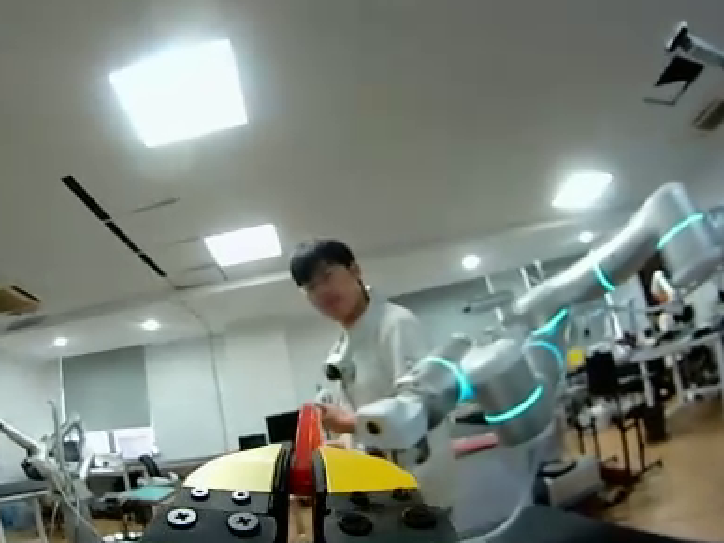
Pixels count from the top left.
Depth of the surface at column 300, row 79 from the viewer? 1.86 meters
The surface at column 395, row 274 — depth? 4.77 meters
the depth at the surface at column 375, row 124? 2.37 meters
